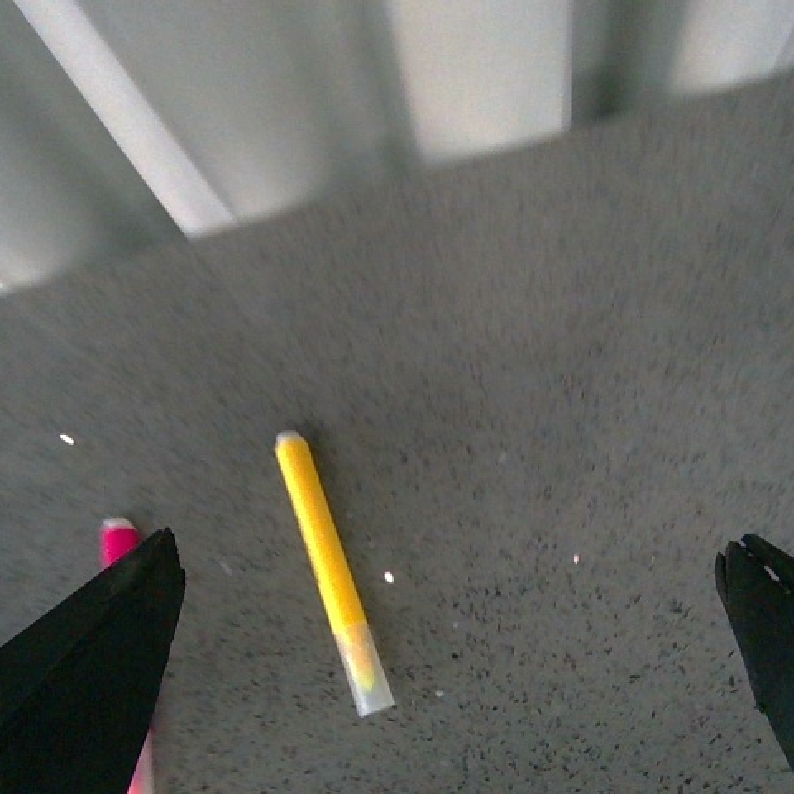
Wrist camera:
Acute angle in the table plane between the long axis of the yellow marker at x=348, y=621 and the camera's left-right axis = 70 deg
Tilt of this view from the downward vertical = 27 deg
